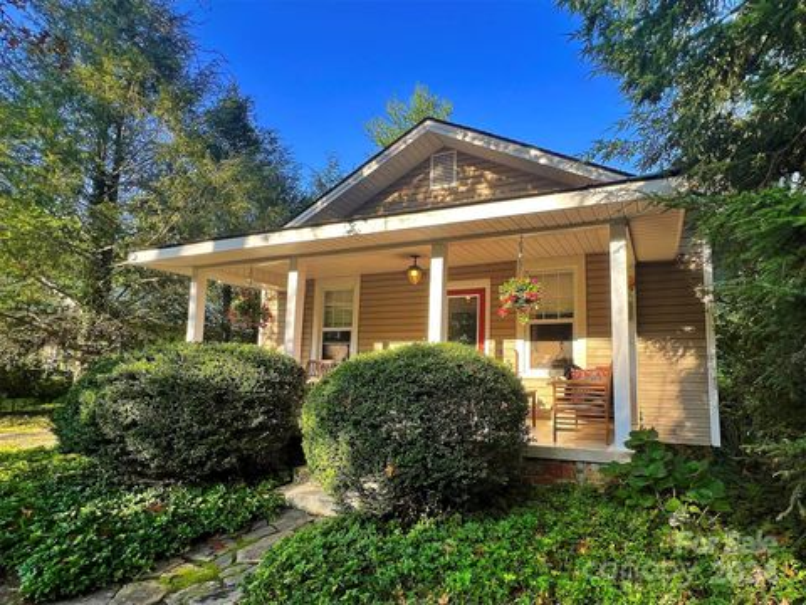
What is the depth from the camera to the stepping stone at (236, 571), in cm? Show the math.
Opposite edges: (222, 575), (254, 568)
Real size across the view: about 25.5 cm
Size in the image = sqrt((254 - 222)^2 + (575 - 568)^2) = 33 px
Focal length: about 500 px
Depth = focal length * real size / size in the image = 500 * 25.5 / 33 = 386.4 cm
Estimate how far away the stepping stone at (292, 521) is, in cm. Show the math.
Opposite edges: (271, 523), (313, 516)
Real size across the view: about 41.0 cm
Size in the image = sqrt((313 - 271)^2 + (523 - 516)^2) = 43 px
Depth = focal length * real size / size in the image = 500 * 41.0 / 43 = 476.7 cm
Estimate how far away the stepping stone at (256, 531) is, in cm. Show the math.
Opposite edges: (243, 540), (271, 524)
Real size across the view: about 28.7 cm
Size in the image = sqrt((271 - 243)^2 + (540 - 524)^2) = 32 px
Depth = focal length * real size / size in the image = 500 * 28.7 / 32 = 448.4 cm
